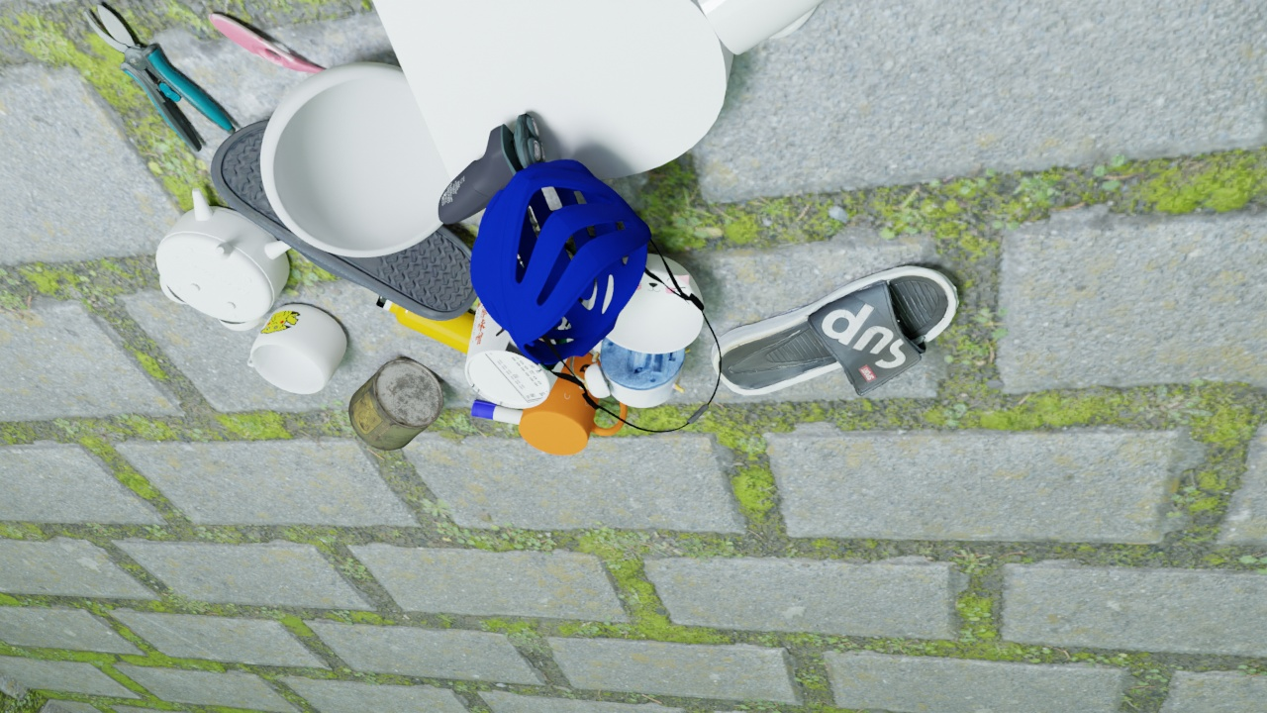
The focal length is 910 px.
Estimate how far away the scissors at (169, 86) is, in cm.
83.7
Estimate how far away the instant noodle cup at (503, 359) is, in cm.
92.7
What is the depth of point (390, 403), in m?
1.05
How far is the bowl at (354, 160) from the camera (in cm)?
79.9
